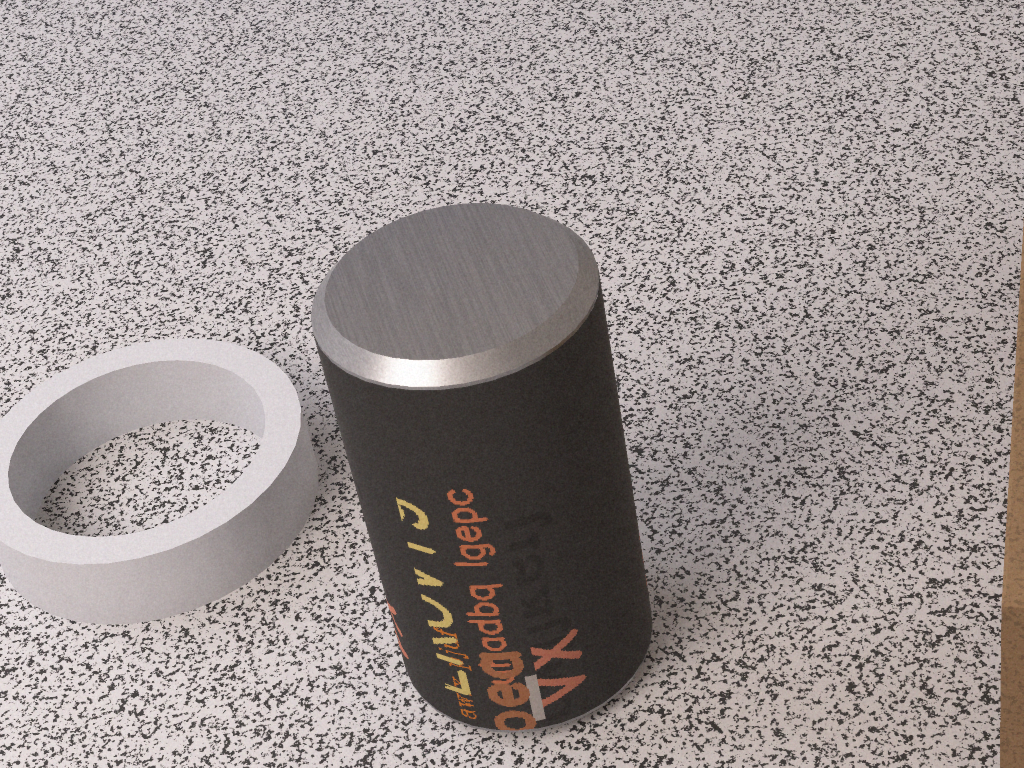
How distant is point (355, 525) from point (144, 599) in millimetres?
64

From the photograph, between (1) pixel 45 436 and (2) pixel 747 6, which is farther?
(2) pixel 747 6

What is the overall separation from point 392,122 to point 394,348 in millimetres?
319

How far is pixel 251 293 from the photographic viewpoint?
66.0cm

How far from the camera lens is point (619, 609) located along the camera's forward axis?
48.2cm

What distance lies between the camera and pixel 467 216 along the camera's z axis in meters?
0.460

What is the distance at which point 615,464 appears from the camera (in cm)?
46.2

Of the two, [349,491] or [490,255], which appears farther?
[349,491]

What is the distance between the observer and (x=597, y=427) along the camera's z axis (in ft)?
1.470

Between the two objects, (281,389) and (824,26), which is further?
(824,26)

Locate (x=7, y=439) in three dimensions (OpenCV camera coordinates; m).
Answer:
(-0.149, 0.016, 0.581)

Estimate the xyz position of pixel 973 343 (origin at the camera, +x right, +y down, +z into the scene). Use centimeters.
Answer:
(13.7, -1.2, 58.5)

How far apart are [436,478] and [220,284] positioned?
250 mm

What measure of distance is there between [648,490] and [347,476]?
91mm

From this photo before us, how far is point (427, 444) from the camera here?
43.1cm

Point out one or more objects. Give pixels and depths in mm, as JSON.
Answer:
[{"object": "can", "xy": [490, 461], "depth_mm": 434}]

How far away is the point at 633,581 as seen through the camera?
0.486 metres

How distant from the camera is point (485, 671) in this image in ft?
1.568
